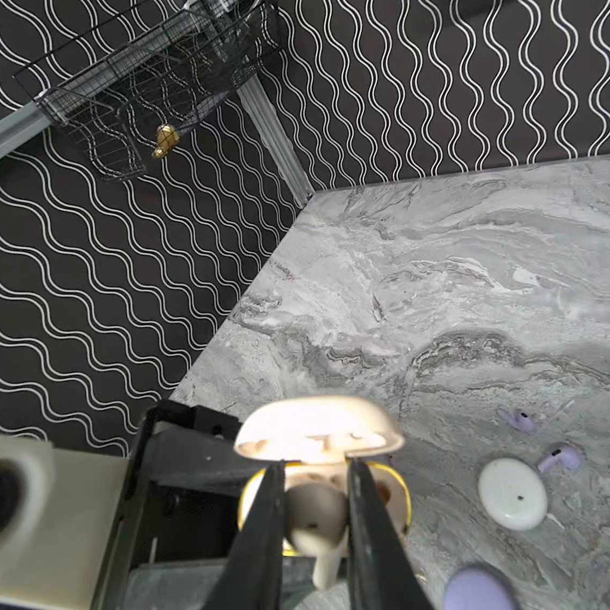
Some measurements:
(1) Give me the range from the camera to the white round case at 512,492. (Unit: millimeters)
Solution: 287 mm
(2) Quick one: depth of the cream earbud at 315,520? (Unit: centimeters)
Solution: 7.5 cm
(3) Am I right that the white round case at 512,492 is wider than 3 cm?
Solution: yep
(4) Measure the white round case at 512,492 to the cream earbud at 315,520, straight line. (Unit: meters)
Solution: 0.286 m
